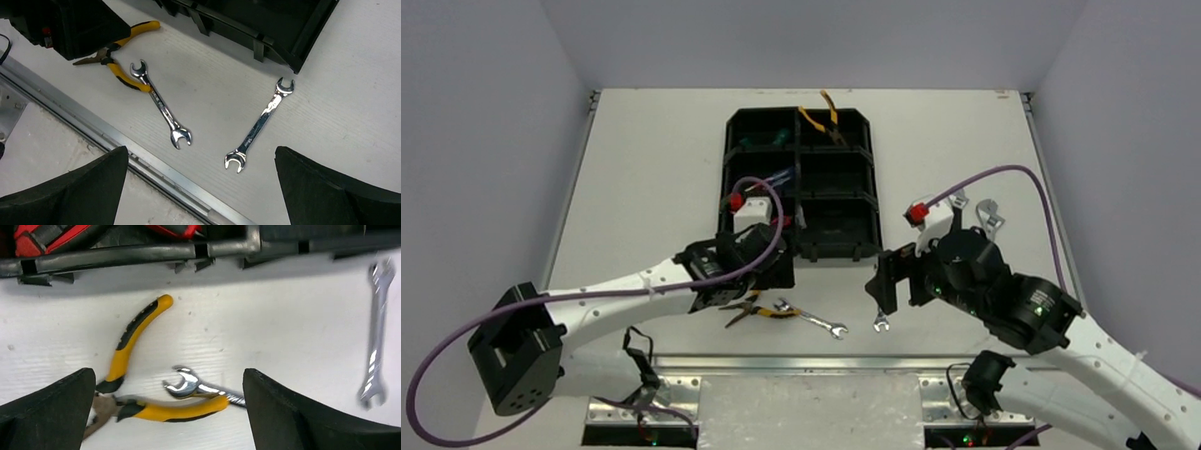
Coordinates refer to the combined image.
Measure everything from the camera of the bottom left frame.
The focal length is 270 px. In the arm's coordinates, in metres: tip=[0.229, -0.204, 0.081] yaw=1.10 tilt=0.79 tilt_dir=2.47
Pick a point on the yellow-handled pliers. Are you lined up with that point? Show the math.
Yellow-handled pliers: at (136, 323)
Where the gripper would land if lowered vertically: (153, 352)
Error right in the image ~ -0.014 m
Error up in the image ~ 0.025 m
Image right, in the arm's axes = (cos(yaw), sin(yaw)) = (cos(1.10), sin(1.10)) = (0.454, 0.891)
Image up, in the arm's axes = (-sin(yaw), cos(yaw)) = (-0.891, 0.454)
Move = error right * image right + error up * image up = -0.014 * (0.454, 0.891) + 0.025 * (-0.891, 0.454) = (-0.029, -0.001) m
Goal = tip + move = (0.229, -0.204) + (-0.029, -0.001) = (0.200, -0.205) m
Length of the move = sqrt((-0.029)**2 + (-0.001)**2) = 0.029 m
Lined up (within 0.02 m)? 0.029 >= 0.02, so no
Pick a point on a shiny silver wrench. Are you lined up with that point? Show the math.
Shiny silver wrench: at (194, 388)
Where the gripper would land if lowered vertically: (153, 352)
Error right in the image ~ 0.036 m
Error up in the image ~ -0.034 m
Image right, in the arm's axes = (cos(yaw), sin(yaw)) = (cos(1.10), sin(1.10)) = (0.454, 0.891)
Image up, in the arm's axes = (-sin(yaw), cos(yaw)) = (-0.891, 0.454)
Move = error right * image right + error up * image up = 0.036 * (0.454, 0.891) + (-0.034) * (-0.891, 0.454) = (0.047, 0.017) m
Goal = tip + move = (0.229, -0.204) + (0.047, 0.017) = (0.276, -0.187) m
Length of the move = sqrt(0.047**2 + 0.017**2) = 0.050 m
Lined up (within 0.02 m)? 0.050 >= 0.02, so no
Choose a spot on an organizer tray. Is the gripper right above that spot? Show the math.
Organizer tray: at (128, 255)
Where the gripper would land if lowered vertically: (153, 352)
Error right in the image ~ -0.020 m
Error up in the image ~ 0.064 m
Image right, in the arm's axes = (cos(yaw), sin(yaw)) = (cos(1.10), sin(1.10)) = (0.454, 0.891)
Image up, in the arm's axes = (-sin(yaw), cos(yaw)) = (-0.891, 0.454)
Move = error right * image right + error up * image up = -0.020 * (0.454, 0.891) + 0.064 * (-0.891, 0.454) = (-0.066, 0.011) m
Goal = tip + move = (0.229, -0.204) + (-0.066, 0.011) = (0.163, -0.193) m
Length of the move = sqrt((-0.066)**2 + 0.011**2) = 0.067 m
Lined up (within 0.02 m)? 0.067 >= 0.02, so no
